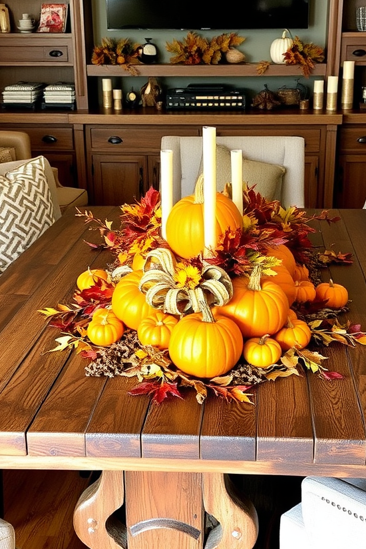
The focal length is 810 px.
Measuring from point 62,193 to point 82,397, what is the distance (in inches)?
123

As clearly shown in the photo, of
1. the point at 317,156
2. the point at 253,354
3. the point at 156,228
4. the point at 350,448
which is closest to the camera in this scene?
the point at 350,448

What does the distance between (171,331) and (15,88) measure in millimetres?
4081

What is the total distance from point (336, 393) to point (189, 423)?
312 millimetres

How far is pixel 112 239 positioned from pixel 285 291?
58 centimetres

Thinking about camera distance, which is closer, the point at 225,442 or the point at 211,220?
the point at 225,442

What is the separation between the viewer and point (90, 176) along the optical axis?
5.27 m

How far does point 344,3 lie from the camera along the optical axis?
5.35m

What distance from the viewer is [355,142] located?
5.09m

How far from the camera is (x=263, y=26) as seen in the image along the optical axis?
5.31 m

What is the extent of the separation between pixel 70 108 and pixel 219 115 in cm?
102

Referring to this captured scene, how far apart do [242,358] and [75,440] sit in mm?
424

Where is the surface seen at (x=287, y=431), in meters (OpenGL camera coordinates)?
(0.19, -0.28, -1.43)

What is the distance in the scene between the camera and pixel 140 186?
5.25 meters

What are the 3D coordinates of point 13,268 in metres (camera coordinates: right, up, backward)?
(-0.51, 0.02, -2.45)

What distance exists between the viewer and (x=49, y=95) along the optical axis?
5396 millimetres

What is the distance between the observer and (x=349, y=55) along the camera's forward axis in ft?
17.0

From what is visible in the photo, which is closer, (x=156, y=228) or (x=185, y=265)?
(x=185, y=265)

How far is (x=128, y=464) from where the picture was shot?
1.46m

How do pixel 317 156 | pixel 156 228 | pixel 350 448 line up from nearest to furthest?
pixel 350 448
pixel 156 228
pixel 317 156

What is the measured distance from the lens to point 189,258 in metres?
1.87

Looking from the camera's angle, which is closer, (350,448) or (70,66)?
(350,448)

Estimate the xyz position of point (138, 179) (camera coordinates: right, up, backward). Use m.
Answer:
(-0.29, 0.60, -5.24)
